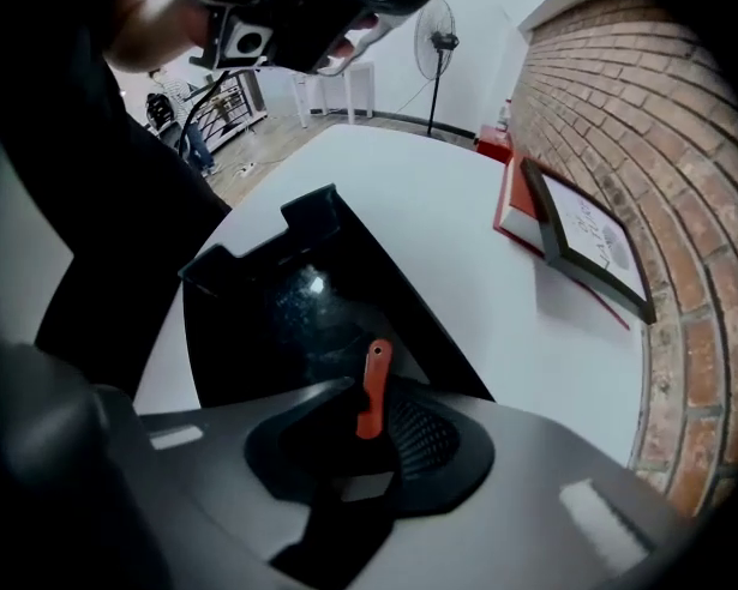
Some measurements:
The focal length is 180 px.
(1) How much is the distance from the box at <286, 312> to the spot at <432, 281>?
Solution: I'd say 124 millimetres.
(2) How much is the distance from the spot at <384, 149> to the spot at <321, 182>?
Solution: I'd say 113 millimetres.
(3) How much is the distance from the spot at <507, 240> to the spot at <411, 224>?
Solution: I'd say 103 millimetres.
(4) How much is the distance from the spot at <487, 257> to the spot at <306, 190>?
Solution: I'd say 209 millimetres.
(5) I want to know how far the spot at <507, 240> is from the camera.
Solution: I'd say 154 millimetres.
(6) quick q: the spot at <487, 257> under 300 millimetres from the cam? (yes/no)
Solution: yes
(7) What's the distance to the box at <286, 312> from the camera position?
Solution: It's roughly 142 millimetres from the lens.
